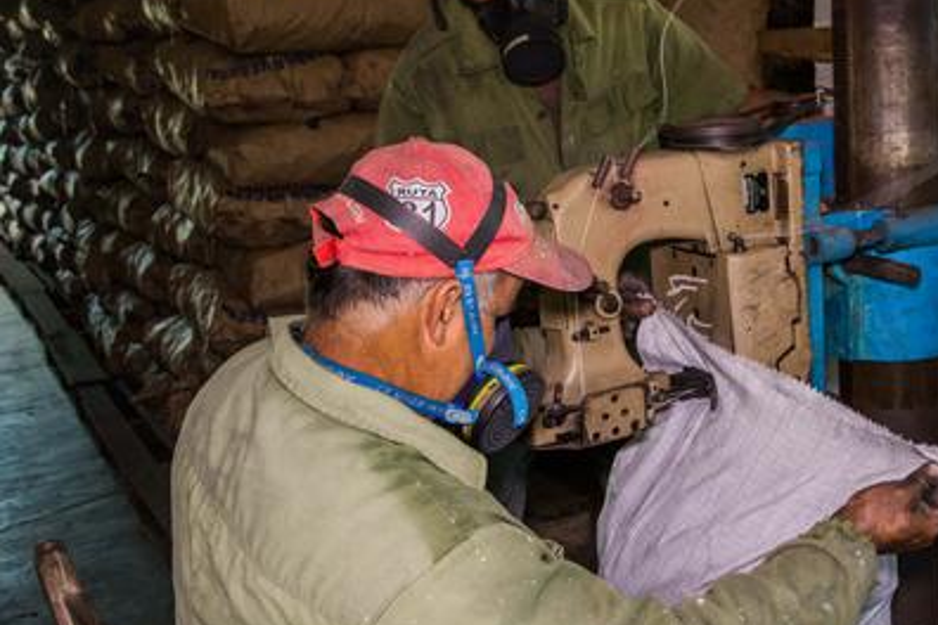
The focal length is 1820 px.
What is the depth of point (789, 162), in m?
2.151
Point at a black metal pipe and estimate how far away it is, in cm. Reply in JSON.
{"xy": [898, 176], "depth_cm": 212.7}
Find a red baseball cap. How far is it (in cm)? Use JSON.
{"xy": [439, 218], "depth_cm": 181.9}
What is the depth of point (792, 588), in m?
1.871
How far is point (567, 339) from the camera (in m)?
2.063
